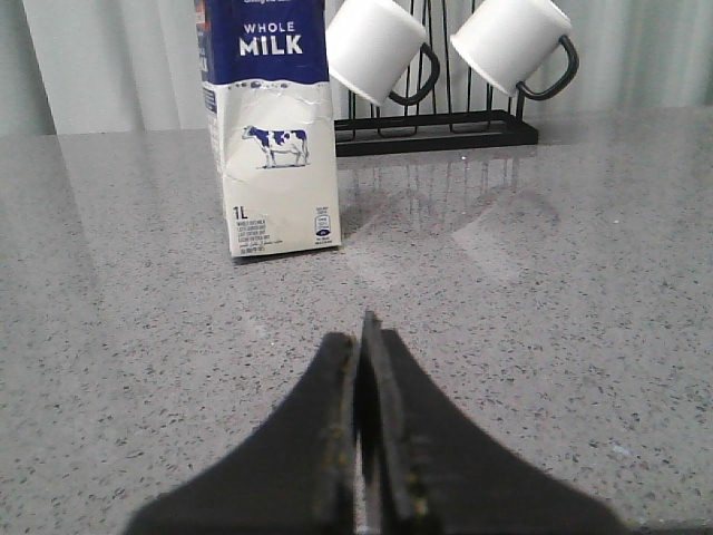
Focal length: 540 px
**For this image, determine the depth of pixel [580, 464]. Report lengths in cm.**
Looks like 19.6 centimetres.

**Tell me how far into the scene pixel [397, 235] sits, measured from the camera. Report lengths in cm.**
I'd say 39.0 centimetres.

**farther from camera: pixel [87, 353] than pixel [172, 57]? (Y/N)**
N

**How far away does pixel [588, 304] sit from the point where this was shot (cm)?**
Around 29.3 centimetres.

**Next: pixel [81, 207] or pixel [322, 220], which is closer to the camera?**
Pixel [322, 220] is closer to the camera.

